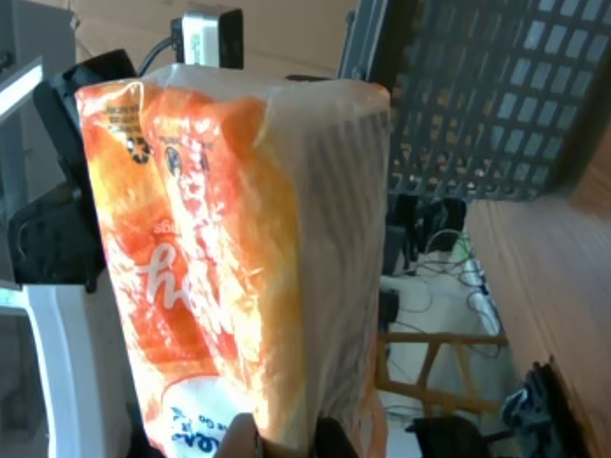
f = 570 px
Give the depth of the point at [14, 55] relative to the camera. In metres, please. Leave out the unit.
Answer: 3.574
Tell which is farther away: the point at [519, 159] or the point at [282, 338].
Answer: point at [519, 159]
depth check: the point at [7, 346] vs the point at [491, 105], which is farther
Answer: point at [7, 346]
Are the camera and the point at [191, 242] separated by more than 0.05m? (yes/no)
Answer: Yes
Can you measure the point at [491, 105] to the point at [282, 338] (metres)? Leave out the unit.
Answer: 0.567
